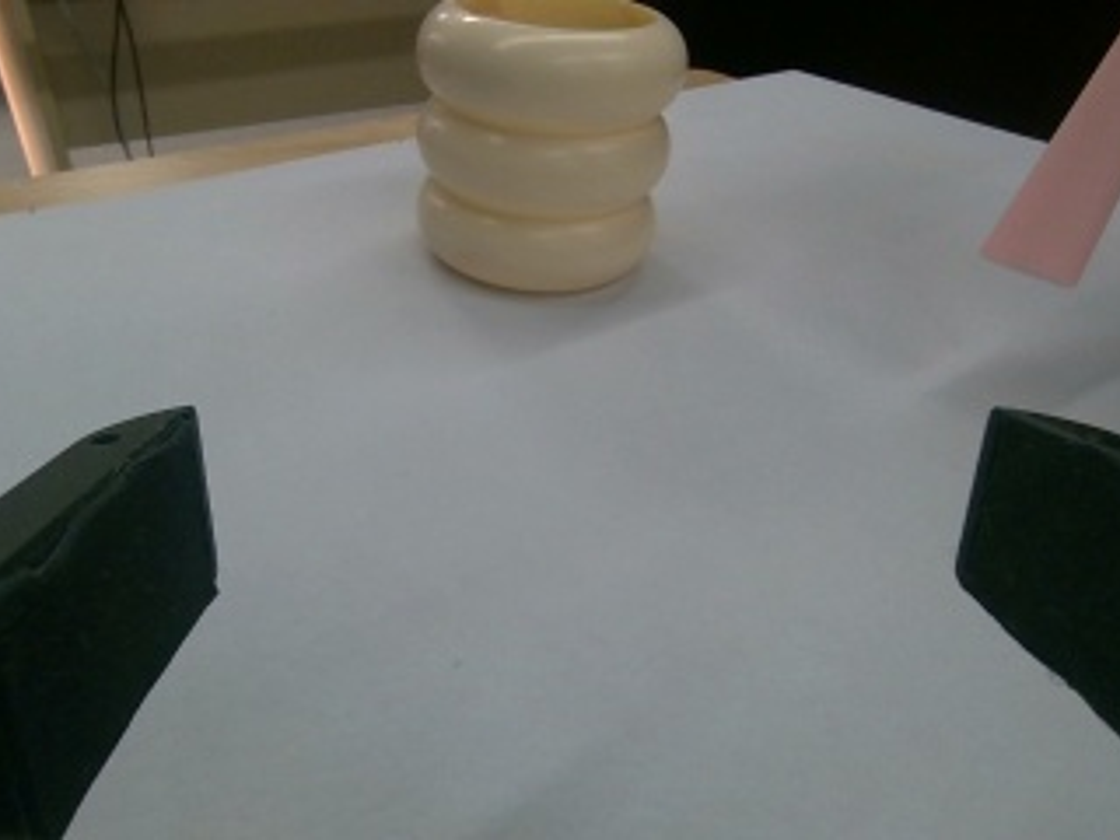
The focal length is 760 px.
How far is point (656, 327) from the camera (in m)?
0.30
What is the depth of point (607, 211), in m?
0.29
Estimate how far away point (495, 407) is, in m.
0.25
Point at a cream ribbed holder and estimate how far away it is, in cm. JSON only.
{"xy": [551, 75], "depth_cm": 25.8}
